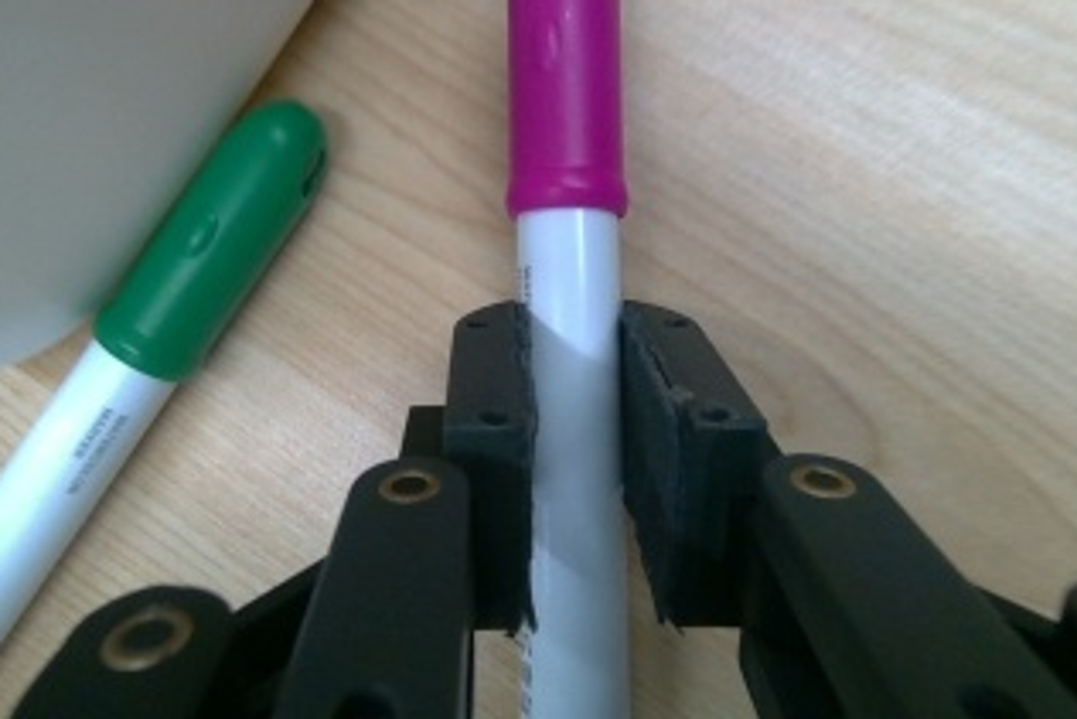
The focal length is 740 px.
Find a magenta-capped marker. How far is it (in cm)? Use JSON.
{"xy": [564, 97], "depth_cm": 8.6}
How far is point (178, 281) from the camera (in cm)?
11.0
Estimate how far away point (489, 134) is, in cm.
12.1
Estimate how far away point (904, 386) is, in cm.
10.9
